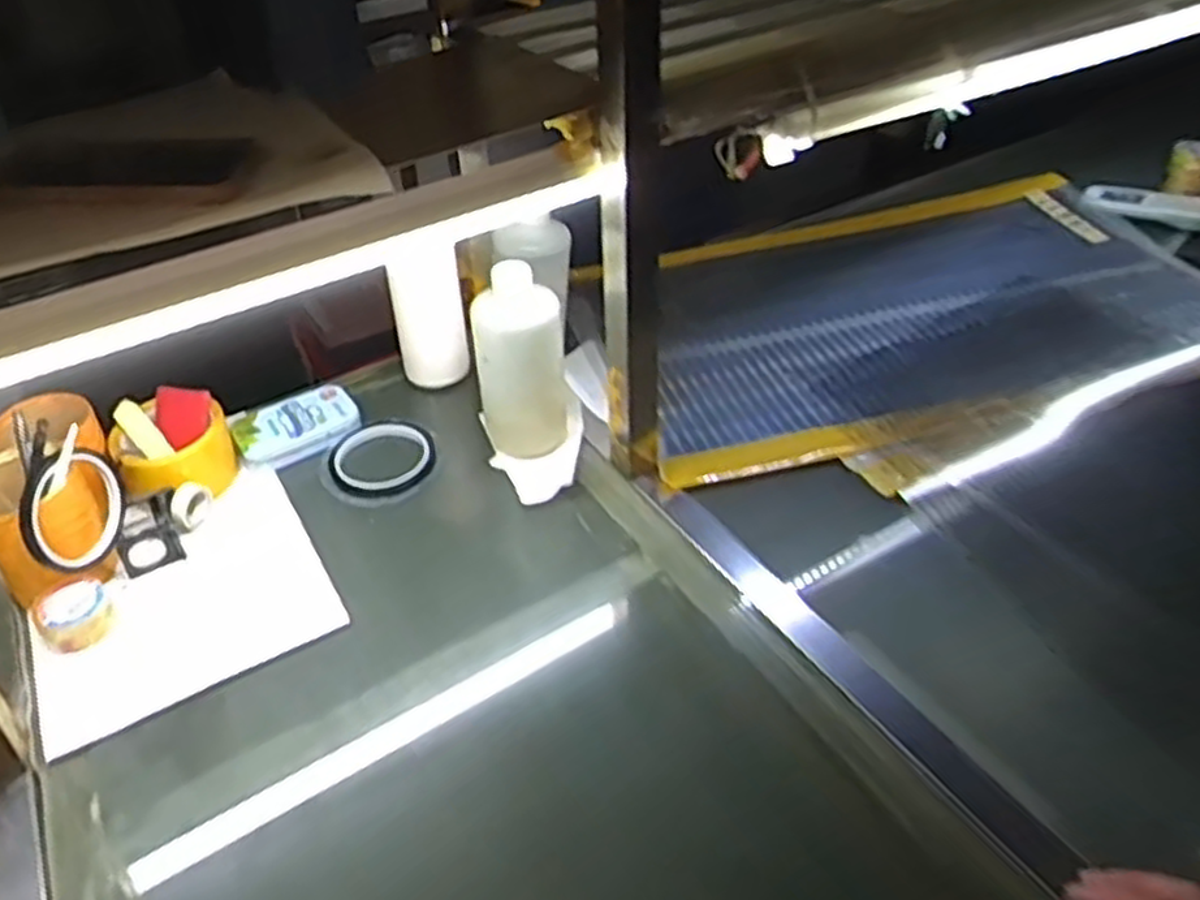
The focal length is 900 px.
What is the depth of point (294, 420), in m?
0.825
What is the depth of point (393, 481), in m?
0.788
